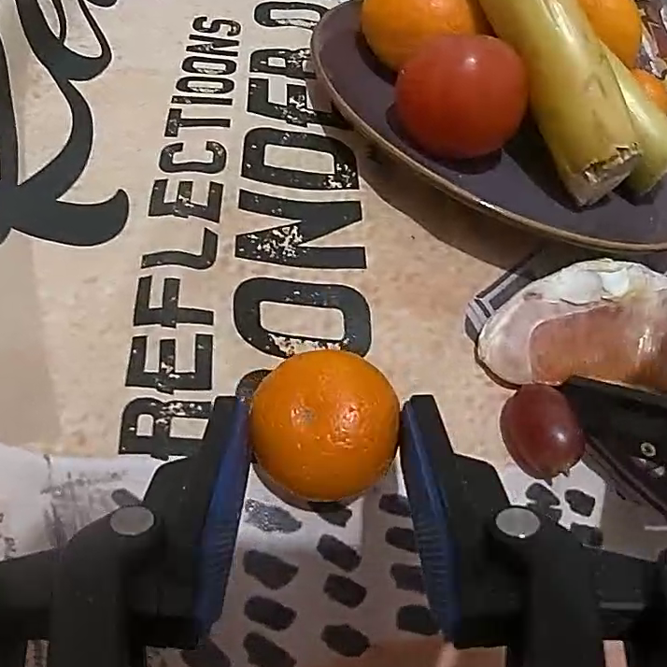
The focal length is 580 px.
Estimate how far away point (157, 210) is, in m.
0.176
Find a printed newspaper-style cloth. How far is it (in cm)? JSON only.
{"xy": [1, 189], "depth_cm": 16.9}
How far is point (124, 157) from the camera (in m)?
0.187
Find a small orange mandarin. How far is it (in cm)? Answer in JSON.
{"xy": [325, 424], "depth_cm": 11.4}
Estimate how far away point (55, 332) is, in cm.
14.8
